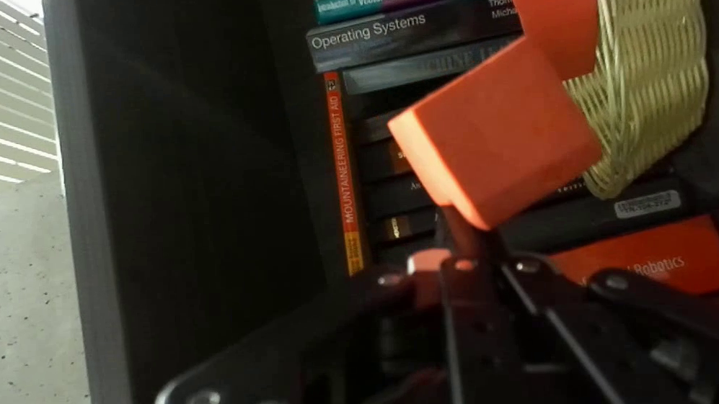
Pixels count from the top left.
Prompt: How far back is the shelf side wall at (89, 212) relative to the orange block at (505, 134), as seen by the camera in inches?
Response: I'd say 5.8 in.

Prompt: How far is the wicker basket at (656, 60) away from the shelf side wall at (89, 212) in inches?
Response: Somewhere around 12.4 in.

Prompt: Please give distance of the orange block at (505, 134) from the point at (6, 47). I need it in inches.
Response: Somewhere around 183.7 in.

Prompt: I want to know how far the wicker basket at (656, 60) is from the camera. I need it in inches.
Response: Roughly 10.8 in.

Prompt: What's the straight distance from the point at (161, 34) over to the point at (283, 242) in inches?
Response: approx 8.5 in

